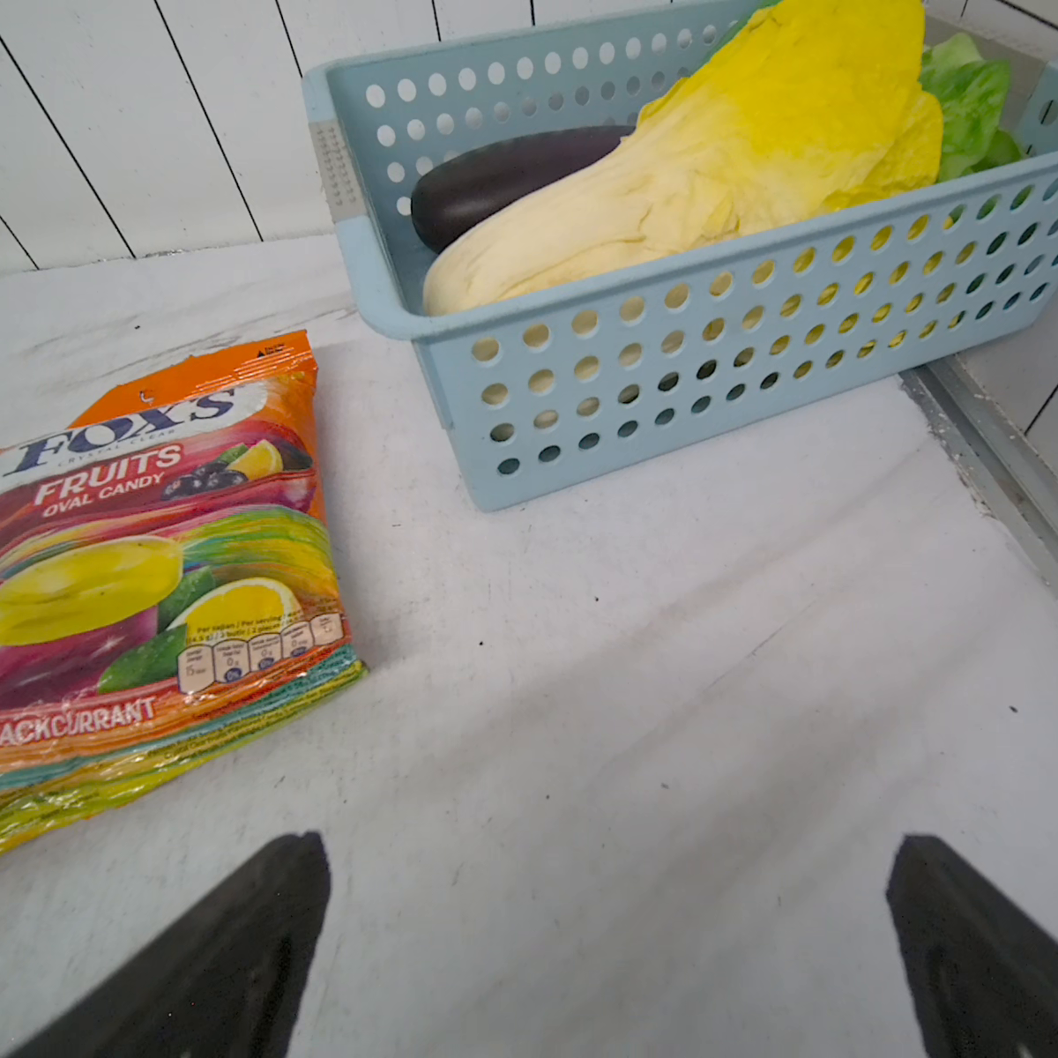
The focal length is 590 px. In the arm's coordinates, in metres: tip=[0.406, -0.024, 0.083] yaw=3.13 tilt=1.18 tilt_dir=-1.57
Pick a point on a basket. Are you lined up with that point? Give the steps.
Basket: pixel (585, 376)
Where the gripper would land if it went straight down: (611, 939)
Offset right in the image ≈ -0.009 m
Offset up in the image ≈ 0.134 m
Image right, in the arm's axes = (cos(yaw), sin(yaw)) = (cos(3.13), sin(3.13)) = (-1.000, 0.012)
Image up, in the arm's axes = (-sin(yaw), cos(yaw)) = (-0.012, -1.000)
Move = offset right × image right + offset up × image up = -0.009 × (-1.000, 0.012) + 0.134 × (-0.012, -1.000) = (0.007, -0.134) m
Target = tip + move = (0.406, -0.024) + (0.007, -0.134) = (0.413, -0.158) m
Distance to move = √(0.007² + (-0.134)²) = 0.134 m
Lined up (within 0.02 m)? 0.134 ≥ 0.02, so no
